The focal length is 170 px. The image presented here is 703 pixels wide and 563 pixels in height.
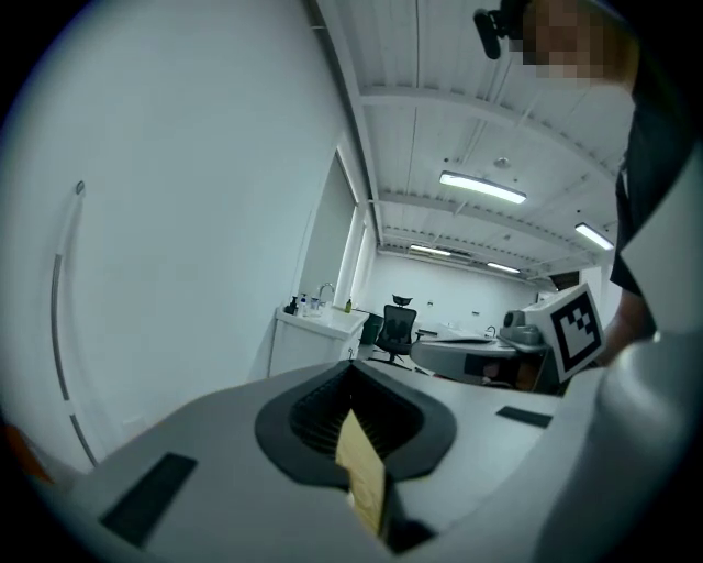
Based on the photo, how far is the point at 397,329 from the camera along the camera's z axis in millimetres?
2338

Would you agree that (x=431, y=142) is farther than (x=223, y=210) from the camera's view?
Yes

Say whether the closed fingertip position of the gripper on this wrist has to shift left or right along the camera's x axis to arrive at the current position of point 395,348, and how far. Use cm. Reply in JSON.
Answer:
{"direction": "right", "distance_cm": 58.1}

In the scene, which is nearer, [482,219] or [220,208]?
[220,208]

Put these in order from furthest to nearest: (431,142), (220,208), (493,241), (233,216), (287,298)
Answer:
(493,241)
(431,142)
(287,298)
(233,216)
(220,208)

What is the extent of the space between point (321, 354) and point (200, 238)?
81.8 centimetres

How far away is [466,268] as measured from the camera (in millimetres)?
3507

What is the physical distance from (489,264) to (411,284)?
81.99 inches

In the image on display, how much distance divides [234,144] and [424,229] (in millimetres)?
4065

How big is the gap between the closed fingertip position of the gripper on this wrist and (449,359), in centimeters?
7.5

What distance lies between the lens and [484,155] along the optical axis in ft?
4.418

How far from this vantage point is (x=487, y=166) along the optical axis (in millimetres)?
1482

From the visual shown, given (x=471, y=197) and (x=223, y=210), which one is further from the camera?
(x=471, y=197)

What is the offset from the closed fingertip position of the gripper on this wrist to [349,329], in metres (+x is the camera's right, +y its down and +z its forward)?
(-0.011, 0.236, 0.875)

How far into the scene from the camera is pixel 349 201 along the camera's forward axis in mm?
2408

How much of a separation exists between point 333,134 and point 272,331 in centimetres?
162.8

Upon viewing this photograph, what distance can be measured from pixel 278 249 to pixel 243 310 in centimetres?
39.3

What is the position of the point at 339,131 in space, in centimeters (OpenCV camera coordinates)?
(-9.6, -140.2, 123.0)

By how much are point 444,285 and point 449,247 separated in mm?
883

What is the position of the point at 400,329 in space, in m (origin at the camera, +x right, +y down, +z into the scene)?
(0.736, 0.700, 2.331)

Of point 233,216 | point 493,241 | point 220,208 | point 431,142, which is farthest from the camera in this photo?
point 493,241

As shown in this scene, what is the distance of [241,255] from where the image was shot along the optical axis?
0.665 m

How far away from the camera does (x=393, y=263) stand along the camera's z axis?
12.505 ft

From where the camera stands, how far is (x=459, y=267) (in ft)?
11.615

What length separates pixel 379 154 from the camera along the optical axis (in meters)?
1.887

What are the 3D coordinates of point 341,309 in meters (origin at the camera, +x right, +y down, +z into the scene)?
(-0.103, 0.309, 1.818)

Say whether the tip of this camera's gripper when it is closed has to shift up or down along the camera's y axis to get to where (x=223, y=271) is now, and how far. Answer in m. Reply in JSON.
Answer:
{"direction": "up", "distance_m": 0.098}
